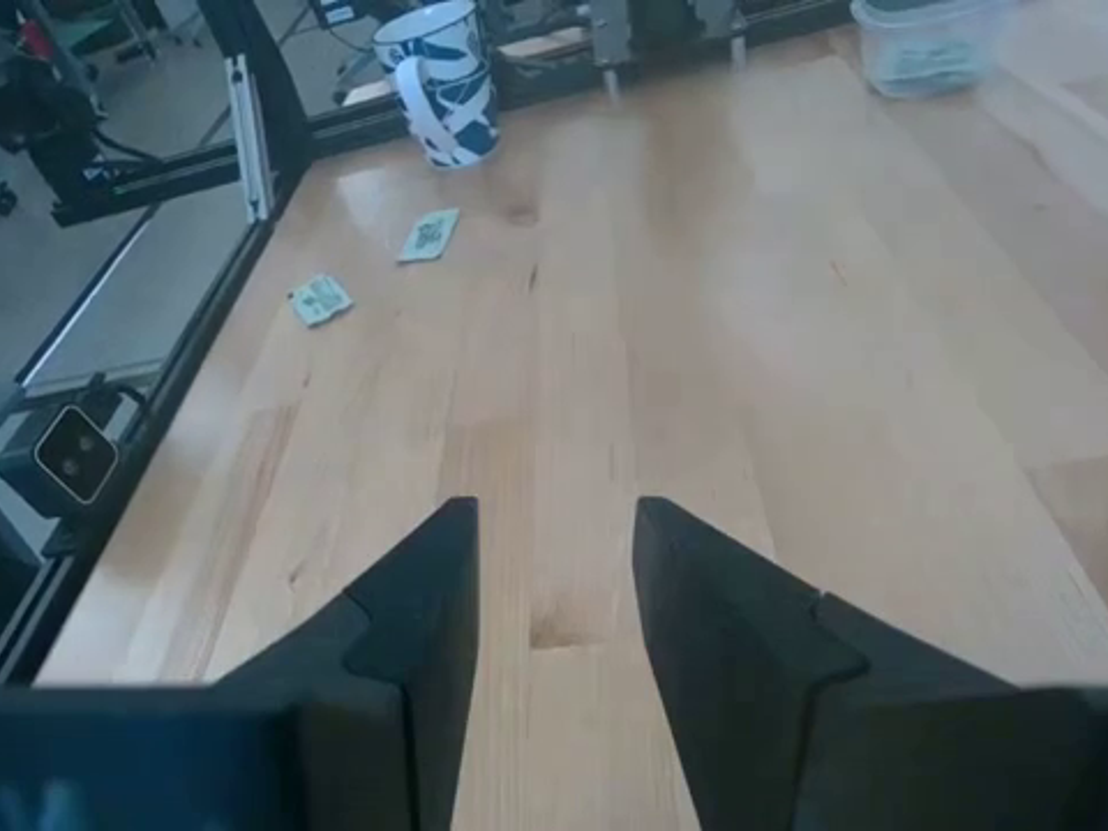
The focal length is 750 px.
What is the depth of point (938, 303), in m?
0.349
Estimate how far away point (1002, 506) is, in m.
0.265
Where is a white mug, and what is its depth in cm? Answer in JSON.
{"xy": [444, 81], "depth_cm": 57.3}
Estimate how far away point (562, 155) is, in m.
0.584
